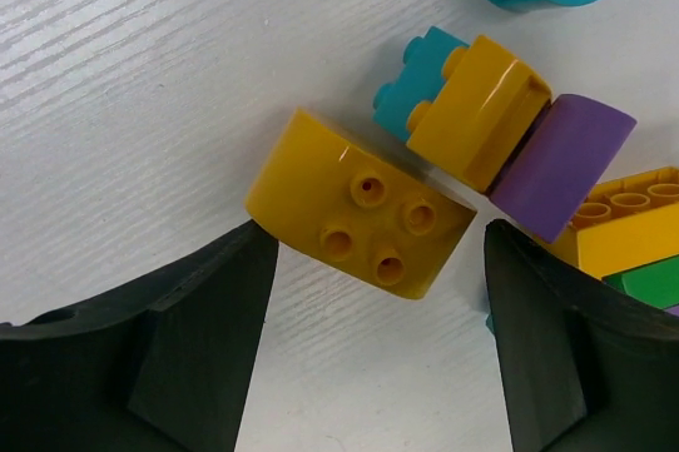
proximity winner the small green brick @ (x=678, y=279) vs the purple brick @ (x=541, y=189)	The purple brick.
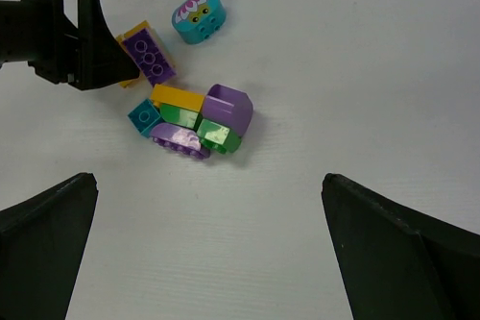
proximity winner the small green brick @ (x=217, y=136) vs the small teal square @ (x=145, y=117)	The small green brick.
